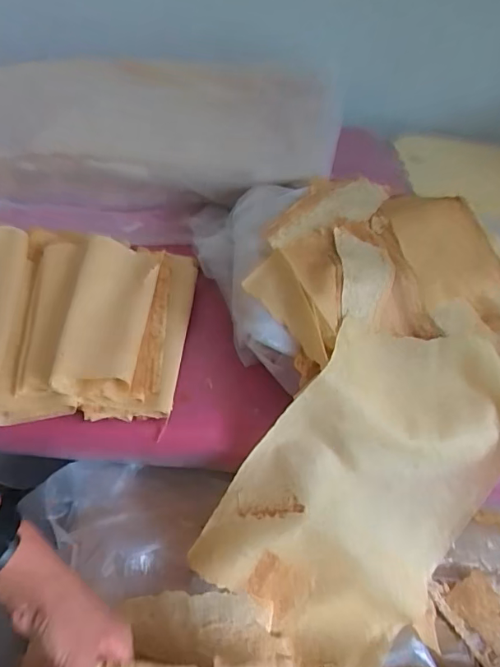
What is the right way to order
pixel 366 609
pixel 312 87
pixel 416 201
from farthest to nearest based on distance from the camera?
pixel 312 87, pixel 416 201, pixel 366 609

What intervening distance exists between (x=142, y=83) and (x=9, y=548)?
30.25 inches

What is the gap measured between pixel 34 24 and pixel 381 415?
47.61 inches

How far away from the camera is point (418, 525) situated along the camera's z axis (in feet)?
1.884

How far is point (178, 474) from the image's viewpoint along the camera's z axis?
67.9 centimetres

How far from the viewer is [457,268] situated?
69.7 cm

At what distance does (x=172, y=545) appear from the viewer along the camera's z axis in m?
0.612

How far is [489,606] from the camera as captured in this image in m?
0.600

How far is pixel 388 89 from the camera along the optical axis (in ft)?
3.652

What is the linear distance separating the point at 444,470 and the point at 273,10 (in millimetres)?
826

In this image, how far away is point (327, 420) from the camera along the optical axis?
0.559 metres

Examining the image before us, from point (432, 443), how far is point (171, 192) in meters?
0.562

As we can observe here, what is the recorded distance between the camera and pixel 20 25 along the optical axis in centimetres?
119.8

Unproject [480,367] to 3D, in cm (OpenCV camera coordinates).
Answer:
(27.7, 4.1, 59.0)

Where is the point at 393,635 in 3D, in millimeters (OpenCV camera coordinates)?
(165, 347, 549)

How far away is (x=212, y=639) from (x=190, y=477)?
0.208 m

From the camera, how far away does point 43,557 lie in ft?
1.273

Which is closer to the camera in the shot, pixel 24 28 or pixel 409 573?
pixel 409 573

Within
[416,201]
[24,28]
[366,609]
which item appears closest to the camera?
[366,609]

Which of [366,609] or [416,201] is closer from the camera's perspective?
[366,609]

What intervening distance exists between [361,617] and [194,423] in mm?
297

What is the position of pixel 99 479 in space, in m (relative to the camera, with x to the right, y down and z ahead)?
(-0.204, 0.199, 0.658)

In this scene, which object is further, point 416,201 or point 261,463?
point 416,201
